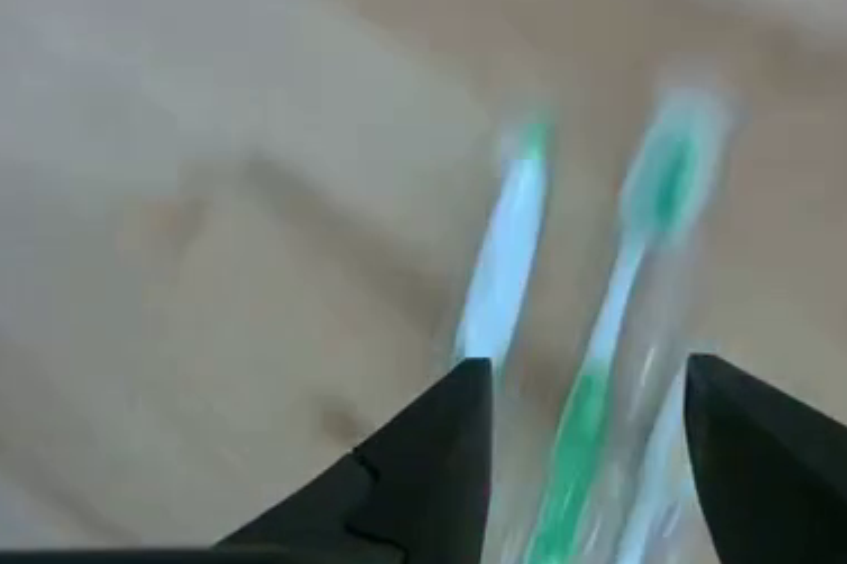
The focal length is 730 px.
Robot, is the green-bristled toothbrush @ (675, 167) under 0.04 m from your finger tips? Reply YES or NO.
NO
